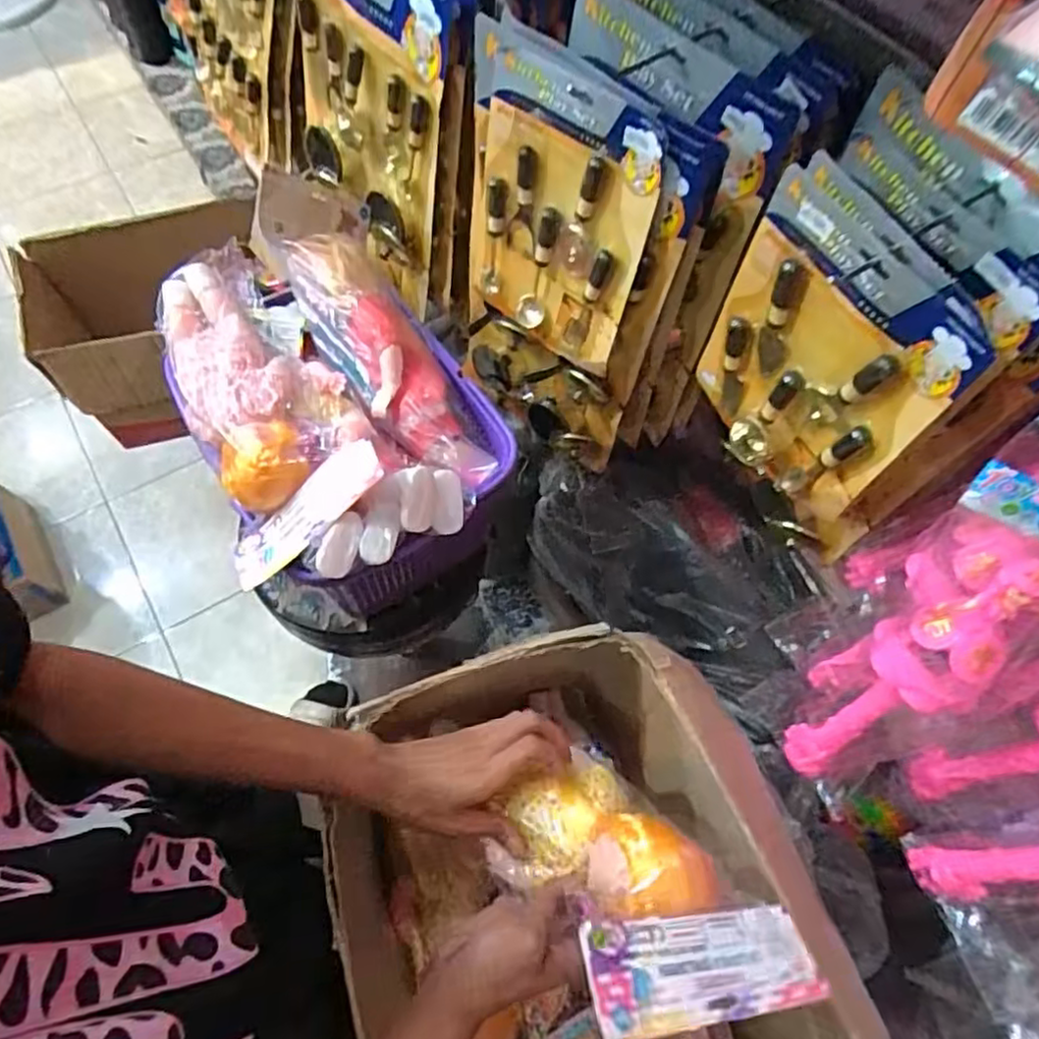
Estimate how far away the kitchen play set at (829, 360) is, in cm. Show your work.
Edges: (784, 171), (984, 372)
True size: about 24.6 cm
Size in the image = sqrt((984 - 784)^2 + (372 - 171)^2) = 284 px
Focal length: about 670 px
Distance = focal length * true size / size in the image = 670 * 24.6 / 284 = 58.0 cm
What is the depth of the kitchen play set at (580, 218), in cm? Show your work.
Edges: (566, 49), (559, 356)
True size: about 32.8 cm
Size in the image = sqrt((566 - 559)^2 + (356 - 49)^2) = 307 px
Distance = focal length * true size / size in the image = 670 * 32.8 / 307 = 71.6 cm
